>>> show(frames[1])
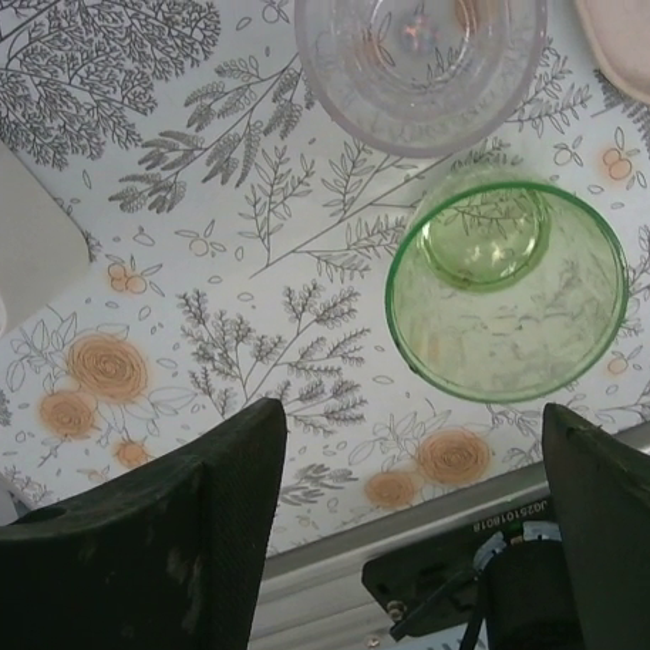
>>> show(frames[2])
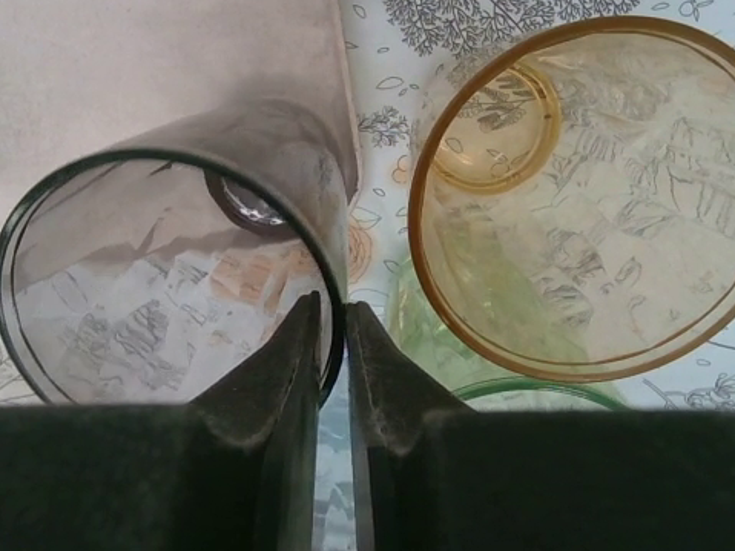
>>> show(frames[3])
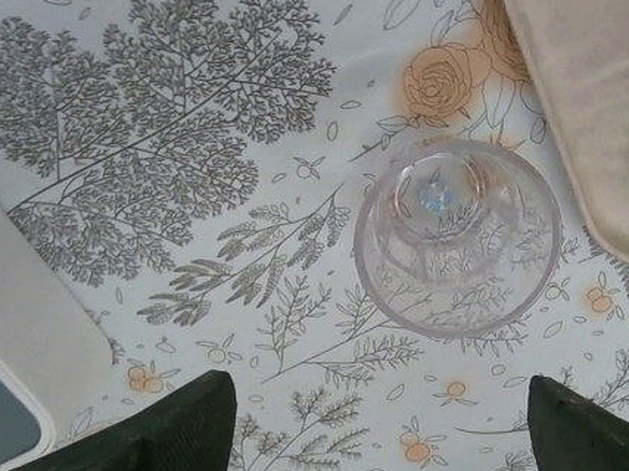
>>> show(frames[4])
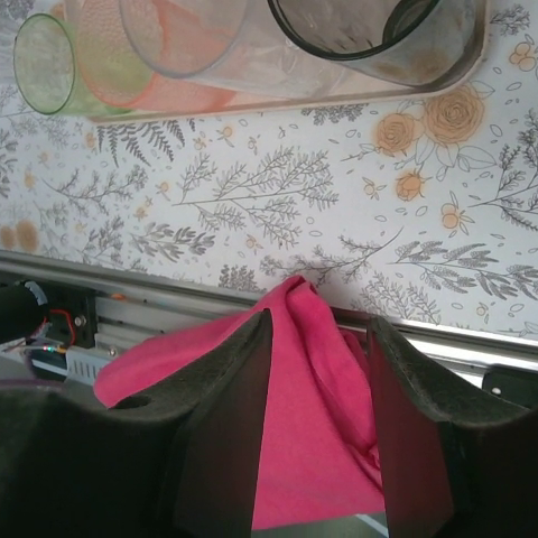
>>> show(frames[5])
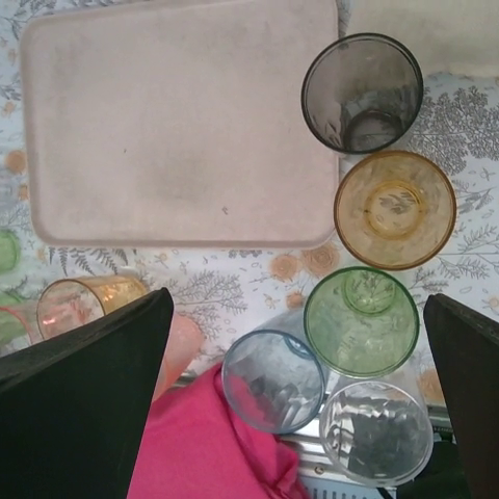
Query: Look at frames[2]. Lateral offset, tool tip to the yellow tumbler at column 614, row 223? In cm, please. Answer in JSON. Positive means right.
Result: {"right_cm": 12.7}
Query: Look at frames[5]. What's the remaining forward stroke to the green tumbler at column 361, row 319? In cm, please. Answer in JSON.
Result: {"value_cm": 7.3}
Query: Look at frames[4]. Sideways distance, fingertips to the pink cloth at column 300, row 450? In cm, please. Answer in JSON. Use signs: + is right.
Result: {"right_cm": -1.6}
